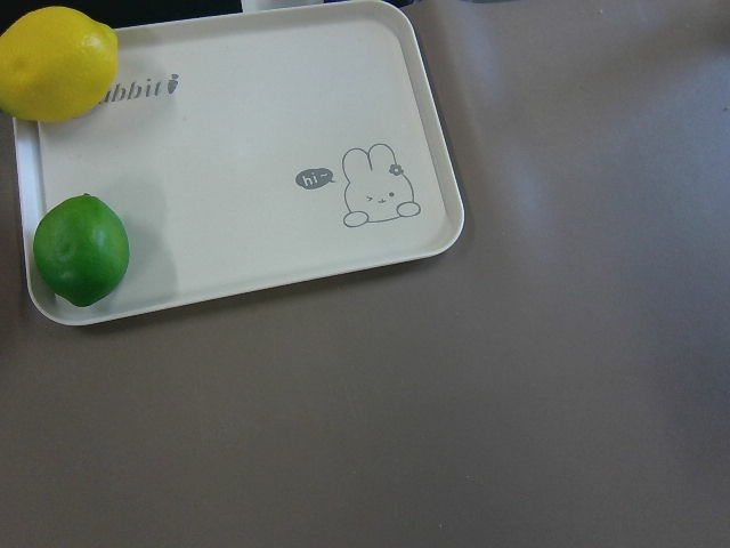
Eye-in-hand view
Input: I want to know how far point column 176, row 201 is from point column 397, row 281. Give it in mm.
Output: Approximately 171mm.
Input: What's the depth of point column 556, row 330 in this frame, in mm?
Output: Close to 395mm.
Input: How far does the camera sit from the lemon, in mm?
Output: It's 346mm away.
